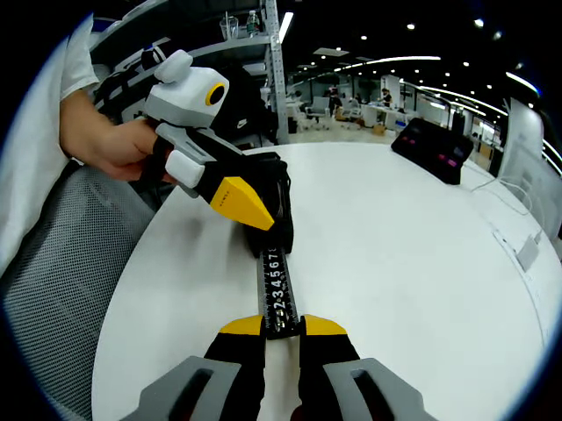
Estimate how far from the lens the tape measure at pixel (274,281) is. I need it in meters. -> 0.14
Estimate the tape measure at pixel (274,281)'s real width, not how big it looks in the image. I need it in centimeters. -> 2
